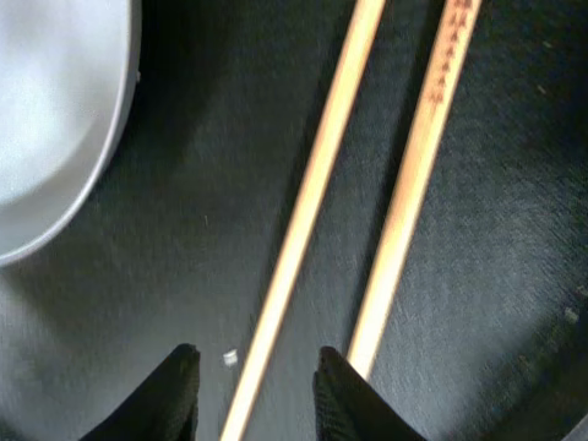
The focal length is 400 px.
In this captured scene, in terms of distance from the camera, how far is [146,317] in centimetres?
16.0

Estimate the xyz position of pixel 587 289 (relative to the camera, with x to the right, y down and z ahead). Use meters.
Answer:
(0.086, 0.020, 0.126)

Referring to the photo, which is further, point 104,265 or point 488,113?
point 104,265

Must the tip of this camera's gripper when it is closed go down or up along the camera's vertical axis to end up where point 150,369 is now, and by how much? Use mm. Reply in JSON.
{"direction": "down", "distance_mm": 31}

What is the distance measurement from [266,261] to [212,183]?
0.111 feet

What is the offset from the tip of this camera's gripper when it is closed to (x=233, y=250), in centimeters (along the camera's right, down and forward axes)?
(-1.2, -2.4, 4.9)

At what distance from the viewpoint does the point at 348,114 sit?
12.1 cm

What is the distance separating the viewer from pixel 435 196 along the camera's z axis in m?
0.125

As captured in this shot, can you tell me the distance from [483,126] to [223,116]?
77mm

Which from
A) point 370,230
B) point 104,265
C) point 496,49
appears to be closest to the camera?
point 496,49

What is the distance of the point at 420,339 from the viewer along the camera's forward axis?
0.464 feet

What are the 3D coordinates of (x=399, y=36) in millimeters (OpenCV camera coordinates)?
(29, -51, 114)

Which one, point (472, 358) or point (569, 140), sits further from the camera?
point (472, 358)

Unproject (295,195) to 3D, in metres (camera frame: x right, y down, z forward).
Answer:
(0.000, -0.008, 0.133)

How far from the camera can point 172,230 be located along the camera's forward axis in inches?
5.72

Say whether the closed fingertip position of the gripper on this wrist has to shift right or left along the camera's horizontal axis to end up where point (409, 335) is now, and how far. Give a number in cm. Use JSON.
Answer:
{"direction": "right", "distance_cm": 4.9}

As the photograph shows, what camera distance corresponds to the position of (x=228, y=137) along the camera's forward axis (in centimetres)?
13.1

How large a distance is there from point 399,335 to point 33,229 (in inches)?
5.34

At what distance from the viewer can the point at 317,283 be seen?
141mm

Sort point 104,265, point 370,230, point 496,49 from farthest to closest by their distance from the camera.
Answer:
1. point 104,265
2. point 370,230
3. point 496,49

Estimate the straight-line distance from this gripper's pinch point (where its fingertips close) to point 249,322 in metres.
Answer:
0.058

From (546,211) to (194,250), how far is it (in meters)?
0.113

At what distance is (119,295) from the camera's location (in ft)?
0.522

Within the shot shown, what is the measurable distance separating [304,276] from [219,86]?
0.070m

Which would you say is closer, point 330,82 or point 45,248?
point 330,82

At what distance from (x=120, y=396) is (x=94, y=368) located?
0.058 ft

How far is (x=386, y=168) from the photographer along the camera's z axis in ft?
0.410
